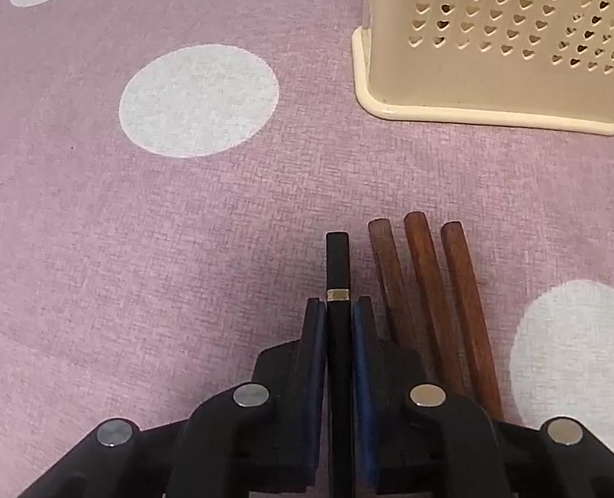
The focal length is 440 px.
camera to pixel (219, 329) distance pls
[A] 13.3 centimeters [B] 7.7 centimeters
[A] 13.3 centimeters
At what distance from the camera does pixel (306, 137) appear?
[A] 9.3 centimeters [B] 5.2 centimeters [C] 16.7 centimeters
[C] 16.7 centimeters
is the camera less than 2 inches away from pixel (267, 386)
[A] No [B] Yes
[A] No
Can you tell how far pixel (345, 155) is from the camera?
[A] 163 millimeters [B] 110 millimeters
[A] 163 millimeters
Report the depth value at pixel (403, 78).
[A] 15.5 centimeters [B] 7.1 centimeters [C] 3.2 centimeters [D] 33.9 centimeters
[A] 15.5 centimeters
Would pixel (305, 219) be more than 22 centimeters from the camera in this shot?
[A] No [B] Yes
[A] No
